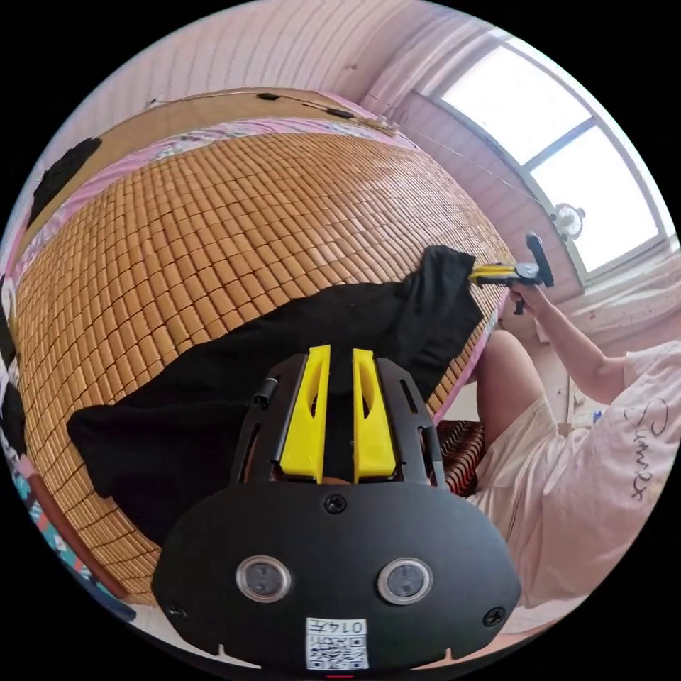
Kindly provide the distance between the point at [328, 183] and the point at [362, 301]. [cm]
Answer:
37.3 cm
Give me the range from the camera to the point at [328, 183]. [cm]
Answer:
43.3 cm
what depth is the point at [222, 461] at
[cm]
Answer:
20.7 cm
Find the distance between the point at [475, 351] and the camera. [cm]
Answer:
50.0 cm
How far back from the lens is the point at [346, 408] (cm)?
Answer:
29.5 cm
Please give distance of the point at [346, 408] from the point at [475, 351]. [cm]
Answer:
43.5 cm
